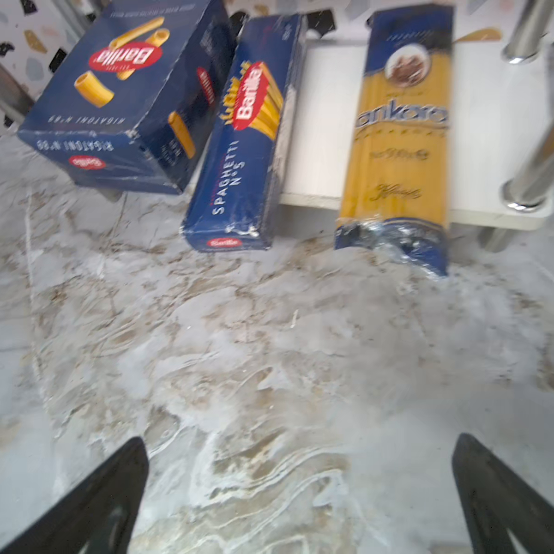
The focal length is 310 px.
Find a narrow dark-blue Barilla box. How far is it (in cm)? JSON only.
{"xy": [229, 220], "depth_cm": 23.6}
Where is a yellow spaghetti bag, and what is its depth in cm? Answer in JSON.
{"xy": [392, 216], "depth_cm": 21.8}
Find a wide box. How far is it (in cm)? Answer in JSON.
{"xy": [118, 120], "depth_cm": 26.2}
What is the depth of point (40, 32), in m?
0.607
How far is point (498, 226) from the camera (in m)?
0.245
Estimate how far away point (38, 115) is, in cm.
28.8
